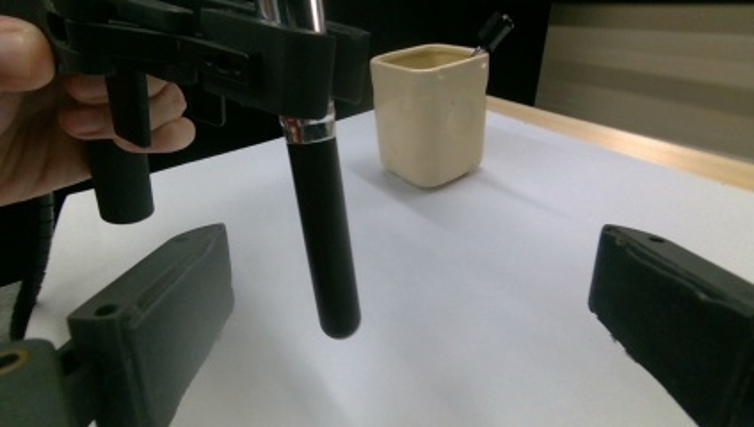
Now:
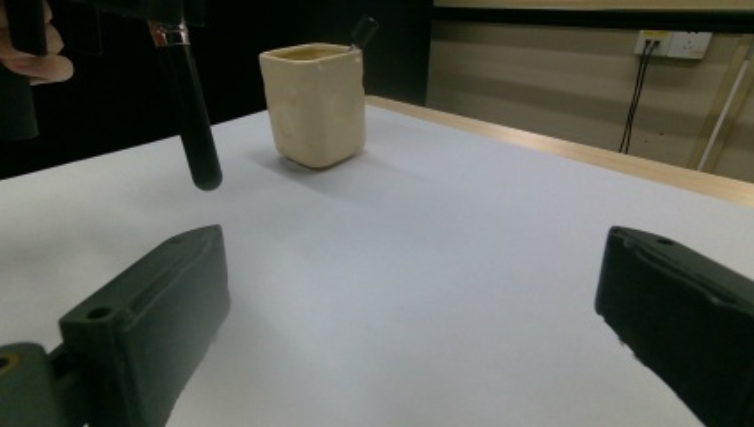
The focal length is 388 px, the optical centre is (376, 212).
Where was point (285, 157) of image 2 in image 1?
[389, 171]
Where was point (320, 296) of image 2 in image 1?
[433, 367]
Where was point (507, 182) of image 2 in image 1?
[671, 225]
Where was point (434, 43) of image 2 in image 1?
[552, 29]
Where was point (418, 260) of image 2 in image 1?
[556, 332]
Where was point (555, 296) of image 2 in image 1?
out of view
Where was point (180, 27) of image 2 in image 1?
moved
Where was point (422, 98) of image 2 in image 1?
[532, 92]
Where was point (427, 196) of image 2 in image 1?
[561, 237]
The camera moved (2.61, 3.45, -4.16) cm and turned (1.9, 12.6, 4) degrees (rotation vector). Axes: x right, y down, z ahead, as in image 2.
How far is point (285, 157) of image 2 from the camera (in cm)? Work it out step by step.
In image 1: (389, 171)
Lens distortion: small
With the camera's turn undone = (389, 171) rotated by (-1.9, -12.6, -4) degrees = (300, 186)
Parallax in y = 186 − 157 = 29 px
Pixels from centre = 186 − 212 = -26 px
Depth = (focal length × move down − pixels from centre × move ahead) / parallax = (388 × 3.45 − (-26) × (-4.16)) / 29 = (1338.6 − 108.16) / 29 = 1230.44 / 29 = 42.4 cm
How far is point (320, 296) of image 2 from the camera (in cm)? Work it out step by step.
In image 1: (433, 367)
Lens distortion: small
With the camera's turn undone = (433, 367) rotated by (-1.9, -12.6, -4) degrees = (359, 379)
Parallax in y = 379 − 296 = 83 px
Pixels from centre = 379 − 212 = 167 px
Depth = (focal length × move down − pixels from centre × move ahead) / parallax = (388 × 3.45 − 167 × (-4.16)) / 83 = (1338.6 − (-694.72)) / 83 = 2033.32 / 83 = 24.5 cm
